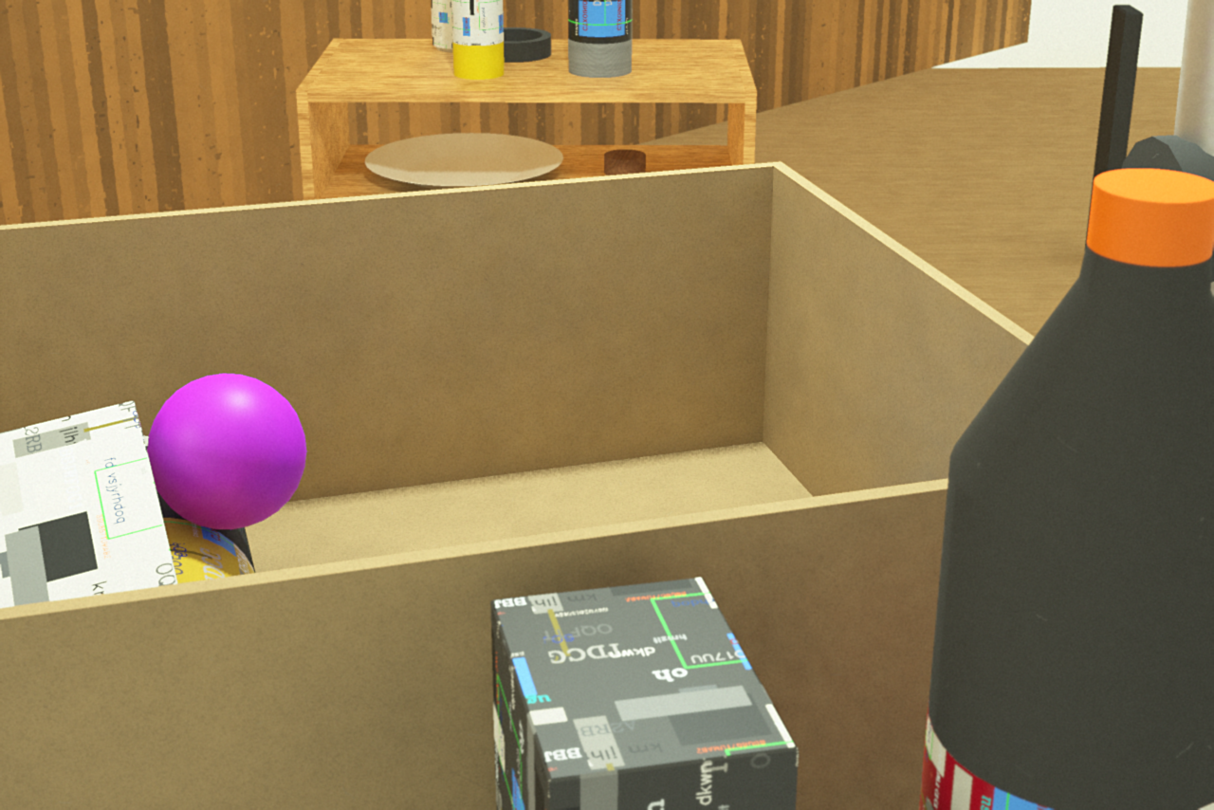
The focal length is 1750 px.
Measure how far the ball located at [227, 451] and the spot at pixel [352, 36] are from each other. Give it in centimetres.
321.1
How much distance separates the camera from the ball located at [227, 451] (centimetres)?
71.8
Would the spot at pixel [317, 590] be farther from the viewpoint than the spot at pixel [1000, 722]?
Yep
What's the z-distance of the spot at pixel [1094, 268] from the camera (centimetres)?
43.2
